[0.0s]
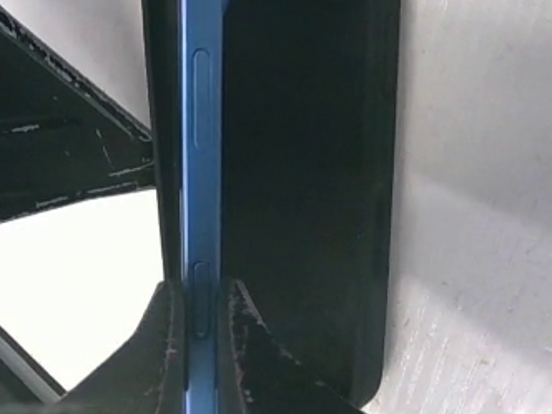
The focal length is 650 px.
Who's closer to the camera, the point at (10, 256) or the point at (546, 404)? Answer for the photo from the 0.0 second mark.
point at (546, 404)
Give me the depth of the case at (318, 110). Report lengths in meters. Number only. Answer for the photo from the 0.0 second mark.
0.162
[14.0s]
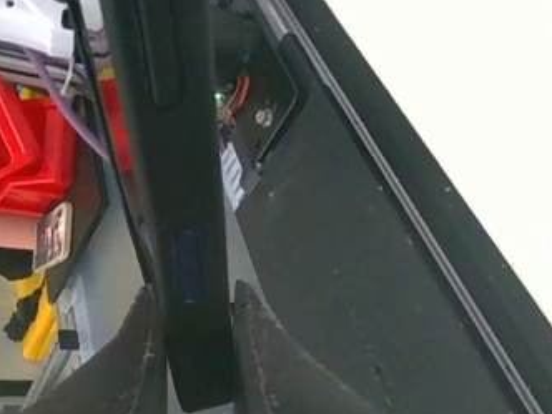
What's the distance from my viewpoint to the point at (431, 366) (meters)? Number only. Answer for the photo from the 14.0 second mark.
0.334
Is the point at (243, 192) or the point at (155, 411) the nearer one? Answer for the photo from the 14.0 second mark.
point at (155, 411)
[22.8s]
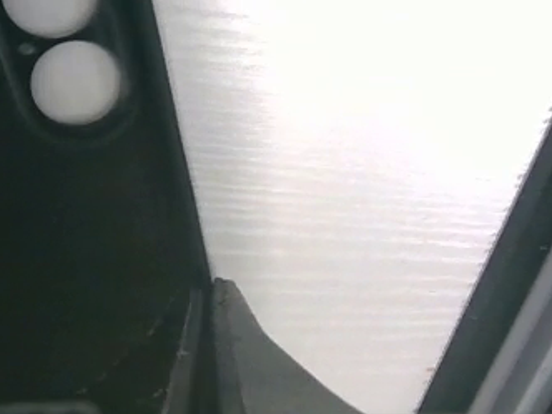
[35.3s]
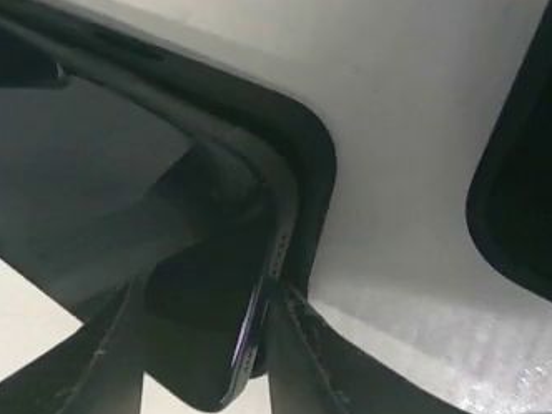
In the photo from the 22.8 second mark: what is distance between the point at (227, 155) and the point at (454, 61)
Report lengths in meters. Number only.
0.052
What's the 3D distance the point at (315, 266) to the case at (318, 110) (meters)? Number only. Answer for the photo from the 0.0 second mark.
0.041
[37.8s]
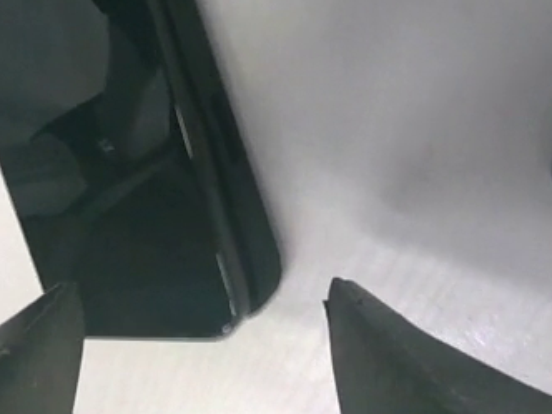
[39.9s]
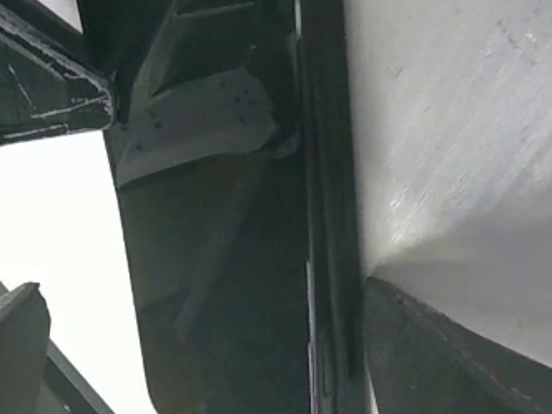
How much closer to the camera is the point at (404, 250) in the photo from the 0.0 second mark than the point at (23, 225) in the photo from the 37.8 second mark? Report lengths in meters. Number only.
0.039
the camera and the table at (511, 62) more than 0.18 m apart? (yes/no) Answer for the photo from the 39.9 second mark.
no
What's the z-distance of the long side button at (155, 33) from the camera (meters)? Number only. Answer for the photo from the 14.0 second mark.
0.079
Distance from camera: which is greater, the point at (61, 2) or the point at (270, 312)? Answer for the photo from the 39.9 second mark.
point at (61, 2)
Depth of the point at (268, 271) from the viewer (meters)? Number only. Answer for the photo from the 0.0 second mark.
0.183
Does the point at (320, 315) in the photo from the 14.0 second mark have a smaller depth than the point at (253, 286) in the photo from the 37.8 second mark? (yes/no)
no
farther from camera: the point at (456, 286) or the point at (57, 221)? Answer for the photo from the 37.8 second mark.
point at (57, 221)
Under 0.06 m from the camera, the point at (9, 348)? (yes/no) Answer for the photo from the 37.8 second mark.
no
